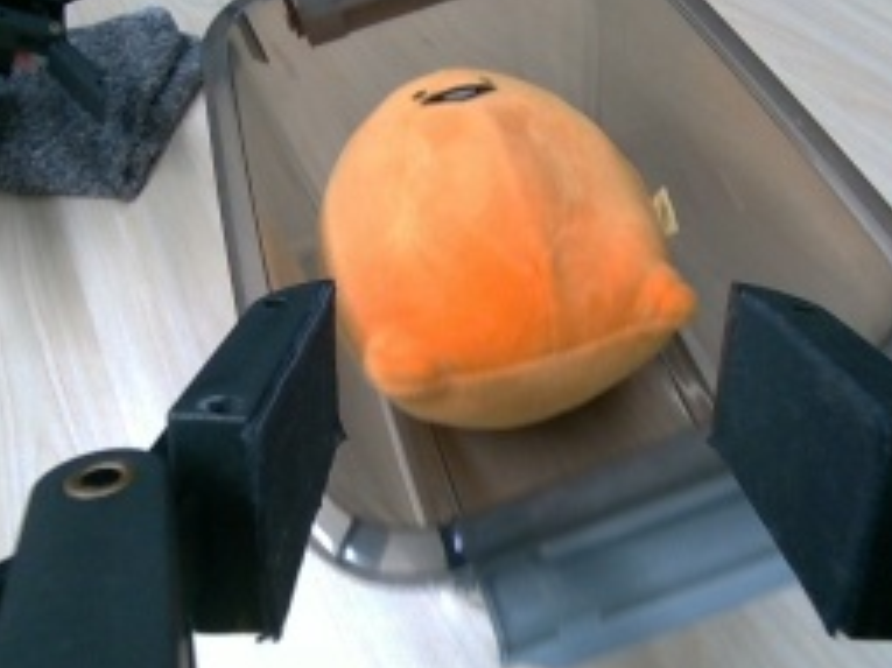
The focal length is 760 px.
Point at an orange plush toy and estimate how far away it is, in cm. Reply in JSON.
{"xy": [498, 271], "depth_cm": 23.2}
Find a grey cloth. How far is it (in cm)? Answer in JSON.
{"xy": [47, 113], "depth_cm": 43.0}
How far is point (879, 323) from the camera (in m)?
0.18
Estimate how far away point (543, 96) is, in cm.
28.8
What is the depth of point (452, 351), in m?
0.23
